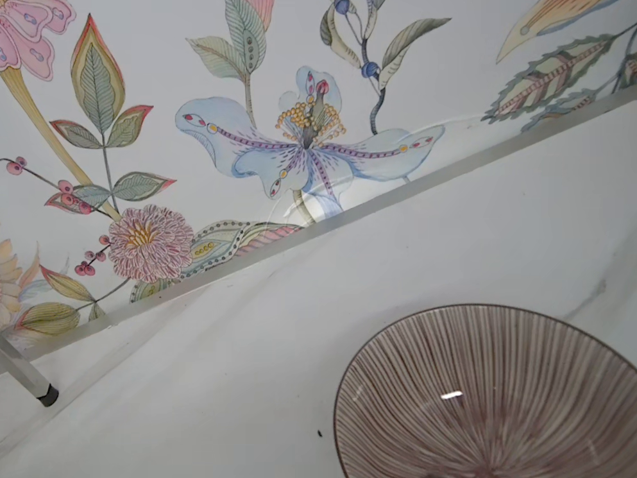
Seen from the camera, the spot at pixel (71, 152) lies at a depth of 34.7 centimeters.
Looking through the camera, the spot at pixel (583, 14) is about 42.4 centimeters away.
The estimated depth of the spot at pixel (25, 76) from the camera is 30.5 centimeters.
